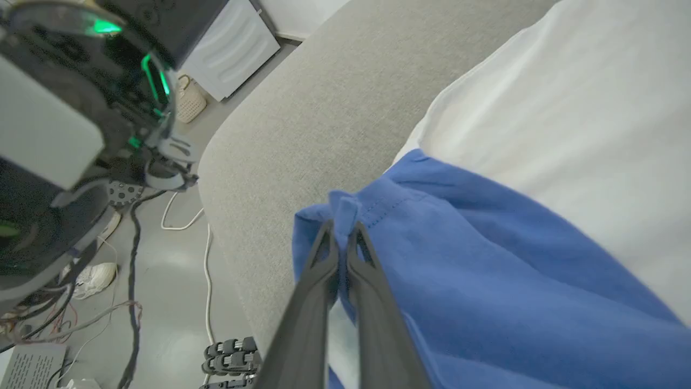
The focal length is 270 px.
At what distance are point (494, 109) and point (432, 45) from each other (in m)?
0.10

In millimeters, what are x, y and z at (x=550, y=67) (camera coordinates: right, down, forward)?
(141, -85, 176)

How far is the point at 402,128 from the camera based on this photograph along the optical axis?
19.6cm

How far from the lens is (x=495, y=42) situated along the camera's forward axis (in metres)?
0.21

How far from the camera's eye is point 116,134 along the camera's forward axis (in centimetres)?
8.8

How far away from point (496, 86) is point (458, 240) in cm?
12.0

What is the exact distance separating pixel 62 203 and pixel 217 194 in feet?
0.55

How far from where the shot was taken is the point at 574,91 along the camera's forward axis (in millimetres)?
164

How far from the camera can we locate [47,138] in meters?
0.07

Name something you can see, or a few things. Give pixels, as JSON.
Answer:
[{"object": "white cabinet", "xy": [237, 49]}]

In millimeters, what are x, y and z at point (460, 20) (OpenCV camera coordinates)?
(110, -161, 245)

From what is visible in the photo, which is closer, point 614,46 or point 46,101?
point 46,101

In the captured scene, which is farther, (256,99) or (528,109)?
(256,99)

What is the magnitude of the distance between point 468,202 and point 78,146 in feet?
0.54

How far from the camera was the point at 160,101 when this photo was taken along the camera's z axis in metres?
0.10

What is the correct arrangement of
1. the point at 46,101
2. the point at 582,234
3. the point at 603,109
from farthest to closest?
the point at 603,109 → the point at 582,234 → the point at 46,101

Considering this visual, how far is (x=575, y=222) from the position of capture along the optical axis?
0.13 m

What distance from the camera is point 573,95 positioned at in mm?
163
